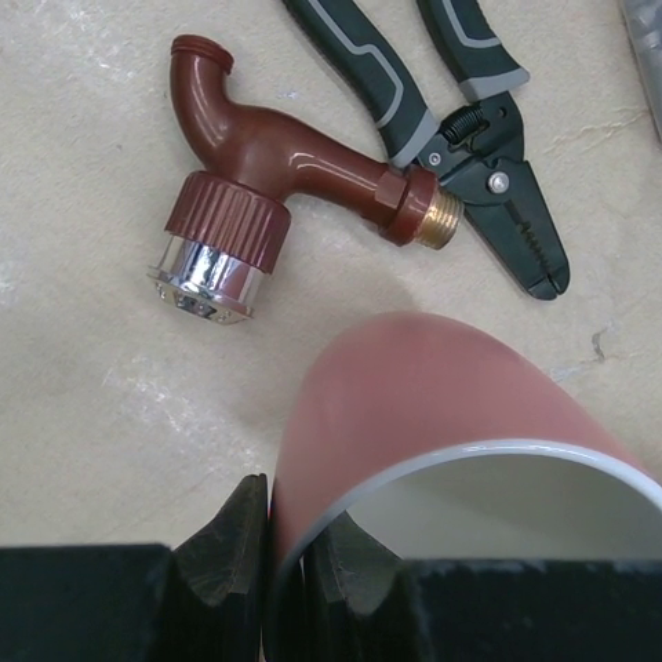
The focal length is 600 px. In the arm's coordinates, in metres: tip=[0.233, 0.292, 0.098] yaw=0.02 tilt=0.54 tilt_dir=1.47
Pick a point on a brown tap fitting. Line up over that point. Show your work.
Brown tap fitting: pixel (268, 157)
Where the gripper would land: (288, 486)
Error right in the picture ~ -0.002 m
Error up in the picture ~ 0.082 m
Picture right, in the arm's axes = (cos(yaw), sin(yaw)) = (cos(0.02), sin(0.02)) = (1.000, 0.020)
Picture up, in the arm's axes = (-sin(yaw), cos(yaw)) = (-0.020, 1.000)
Move = error right * picture right + error up * picture up = -0.002 * (1.000, 0.020) + 0.082 * (-0.020, 1.000) = (-0.004, 0.082) m
Goal = tip + move = (0.233, 0.292) + (-0.004, 0.082) = (0.229, 0.374) m
Distance to move = sqrt((-0.004)**2 + 0.082**2) = 0.082 m
Already lined up (within 0.02 m)? 0.082 >= 0.02, so no
